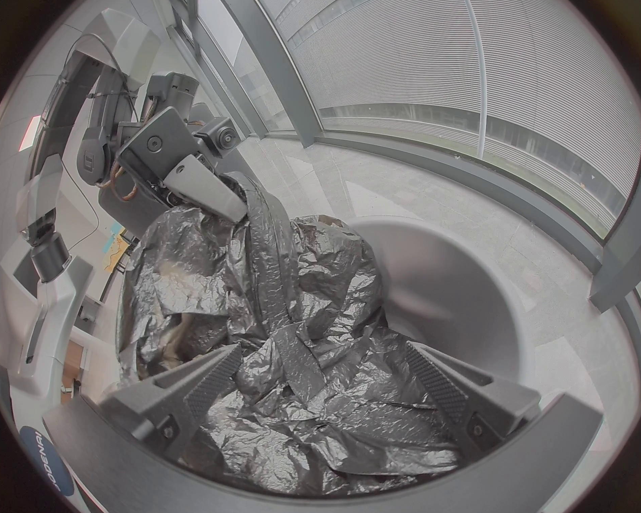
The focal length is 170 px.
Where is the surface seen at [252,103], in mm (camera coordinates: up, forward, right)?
(1898, 1655, -844)

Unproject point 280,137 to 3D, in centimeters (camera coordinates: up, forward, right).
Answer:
(121.7, 155.2, -40.4)

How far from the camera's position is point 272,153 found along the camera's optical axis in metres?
1.300

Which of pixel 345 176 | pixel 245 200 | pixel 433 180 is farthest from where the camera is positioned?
pixel 345 176

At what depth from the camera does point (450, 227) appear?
36.7cm

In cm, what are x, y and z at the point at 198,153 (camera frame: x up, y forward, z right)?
(8.0, 10.6, -9.5)

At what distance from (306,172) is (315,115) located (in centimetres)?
49.5

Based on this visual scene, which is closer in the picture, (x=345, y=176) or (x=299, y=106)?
(x=345, y=176)

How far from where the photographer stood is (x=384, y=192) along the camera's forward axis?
20.28 inches

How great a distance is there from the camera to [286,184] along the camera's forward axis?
814 mm

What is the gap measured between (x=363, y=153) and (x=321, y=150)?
12.27 inches

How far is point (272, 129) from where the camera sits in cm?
179.7

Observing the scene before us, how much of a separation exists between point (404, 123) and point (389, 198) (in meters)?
0.376

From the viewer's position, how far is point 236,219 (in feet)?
0.282

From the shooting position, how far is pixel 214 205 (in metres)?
0.084

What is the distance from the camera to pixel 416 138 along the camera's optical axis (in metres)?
0.542

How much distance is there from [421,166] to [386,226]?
54.7 centimetres

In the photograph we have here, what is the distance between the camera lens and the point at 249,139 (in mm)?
2565

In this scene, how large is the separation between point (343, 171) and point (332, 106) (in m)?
0.495

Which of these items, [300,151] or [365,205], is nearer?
[365,205]

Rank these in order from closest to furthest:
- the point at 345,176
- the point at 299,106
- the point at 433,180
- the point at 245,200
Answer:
the point at 245,200 → the point at 433,180 → the point at 345,176 → the point at 299,106

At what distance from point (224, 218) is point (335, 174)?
0.699 metres

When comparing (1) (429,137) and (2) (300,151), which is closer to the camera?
(1) (429,137)
